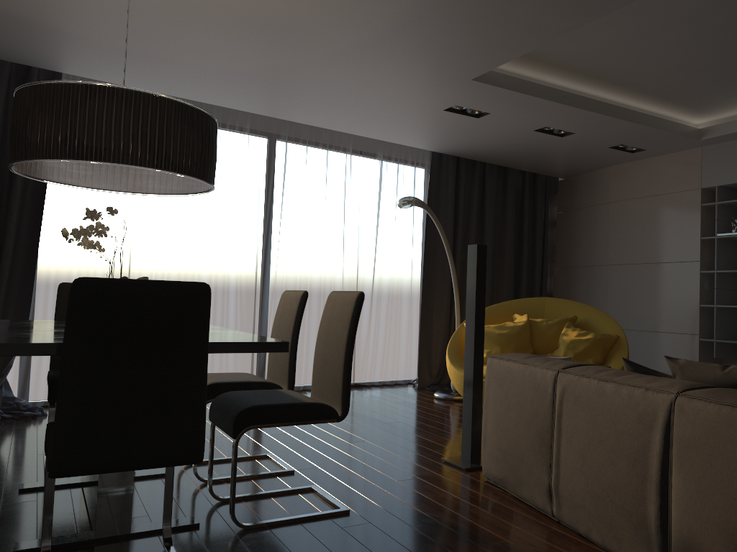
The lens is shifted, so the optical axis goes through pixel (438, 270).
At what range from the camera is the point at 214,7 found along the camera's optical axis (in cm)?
348

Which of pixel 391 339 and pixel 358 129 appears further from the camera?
pixel 391 339

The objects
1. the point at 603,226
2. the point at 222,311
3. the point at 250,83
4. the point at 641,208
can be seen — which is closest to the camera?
the point at 250,83

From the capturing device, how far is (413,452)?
3877 millimetres

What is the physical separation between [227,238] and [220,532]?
3.72 meters

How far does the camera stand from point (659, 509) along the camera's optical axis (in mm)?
2076

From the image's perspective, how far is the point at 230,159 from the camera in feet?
19.1

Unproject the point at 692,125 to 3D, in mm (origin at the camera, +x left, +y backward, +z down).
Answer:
(-2399, -5980, -1365)

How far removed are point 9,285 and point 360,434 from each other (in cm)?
284

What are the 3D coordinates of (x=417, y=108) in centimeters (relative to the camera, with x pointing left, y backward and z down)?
(16, -517, -132)

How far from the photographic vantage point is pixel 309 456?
3.69m

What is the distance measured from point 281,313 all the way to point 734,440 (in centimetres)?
249

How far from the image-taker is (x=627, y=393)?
2286 millimetres

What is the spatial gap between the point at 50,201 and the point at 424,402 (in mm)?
3491

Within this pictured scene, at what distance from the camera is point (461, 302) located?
23.3 feet

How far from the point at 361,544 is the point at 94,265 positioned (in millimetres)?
3871

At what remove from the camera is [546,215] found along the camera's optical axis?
7807mm

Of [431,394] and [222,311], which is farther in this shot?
[431,394]

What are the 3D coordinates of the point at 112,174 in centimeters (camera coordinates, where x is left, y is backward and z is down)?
(138, -268, -40)

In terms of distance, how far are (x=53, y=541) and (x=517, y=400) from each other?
1.92m

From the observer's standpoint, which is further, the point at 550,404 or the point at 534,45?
the point at 534,45

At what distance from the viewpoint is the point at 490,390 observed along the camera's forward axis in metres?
3.24

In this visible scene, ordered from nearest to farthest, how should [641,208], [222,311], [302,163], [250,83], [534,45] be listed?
[534,45] → [250,83] → [222,311] → [302,163] → [641,208]
